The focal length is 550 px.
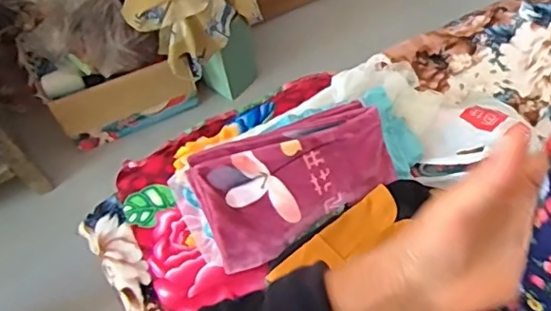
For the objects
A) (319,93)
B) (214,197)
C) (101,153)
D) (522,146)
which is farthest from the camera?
(101,153)

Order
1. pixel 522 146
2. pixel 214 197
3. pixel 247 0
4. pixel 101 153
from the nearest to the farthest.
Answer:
pixel 522 146 < pixel 214 197 < pixel 247 0 < pixel 101 153

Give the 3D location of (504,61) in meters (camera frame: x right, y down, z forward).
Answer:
(0.550, -0.225, 1.276)

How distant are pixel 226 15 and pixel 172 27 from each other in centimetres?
15.0

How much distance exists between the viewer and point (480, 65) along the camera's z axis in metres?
1.27

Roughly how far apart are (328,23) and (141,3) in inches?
29.67

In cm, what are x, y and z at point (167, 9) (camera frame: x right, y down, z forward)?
(-26.6, -36.5, 144.3)

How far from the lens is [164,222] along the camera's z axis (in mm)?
1042

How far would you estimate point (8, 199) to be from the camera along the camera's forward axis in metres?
1.75

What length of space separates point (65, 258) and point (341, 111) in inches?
56.27

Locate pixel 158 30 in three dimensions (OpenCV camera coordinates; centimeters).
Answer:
(-29.6, -31.8, 147.0)

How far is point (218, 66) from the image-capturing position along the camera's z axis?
168.9 cm

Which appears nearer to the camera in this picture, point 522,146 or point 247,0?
point 522,146

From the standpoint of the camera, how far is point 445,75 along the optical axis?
1267mm

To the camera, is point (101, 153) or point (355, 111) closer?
point (355, 111)

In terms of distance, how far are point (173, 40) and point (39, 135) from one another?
19.87 inches

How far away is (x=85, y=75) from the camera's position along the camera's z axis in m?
1.60

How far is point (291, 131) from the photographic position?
96.4 centimetres

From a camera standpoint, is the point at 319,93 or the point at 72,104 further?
the point at 72,104

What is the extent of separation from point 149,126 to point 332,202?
1.03m

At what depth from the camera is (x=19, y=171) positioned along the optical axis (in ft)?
5.48

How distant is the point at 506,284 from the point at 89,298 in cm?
145.7

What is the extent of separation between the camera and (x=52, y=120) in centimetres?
166.0
